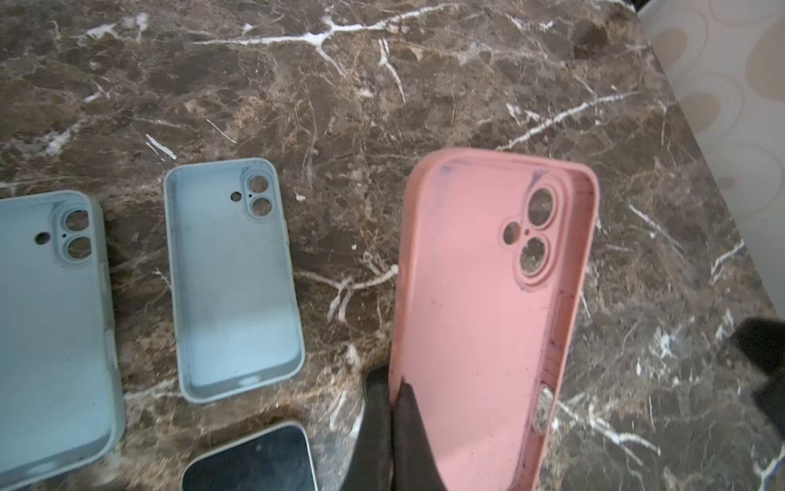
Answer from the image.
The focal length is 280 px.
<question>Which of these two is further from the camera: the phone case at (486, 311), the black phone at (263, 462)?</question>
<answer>Between the phone case at (486, 311) and the black phone at (263, 462), the object deeper in the scene is the black phone.</answer>
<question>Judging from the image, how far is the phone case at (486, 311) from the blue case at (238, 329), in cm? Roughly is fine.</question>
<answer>The straight-line distance between the phone case at (486, 311) and the blue case at (238, 329) is 17 centimetres.</answer>
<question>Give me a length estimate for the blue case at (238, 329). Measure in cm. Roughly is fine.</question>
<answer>The estimate for the length of the blue case at (238, 329) is 15 centimetres.</answer>
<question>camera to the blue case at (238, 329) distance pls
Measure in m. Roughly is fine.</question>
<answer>The blue case at (238, 329) lies at roughly 0.19 metres from the camera.</answer>
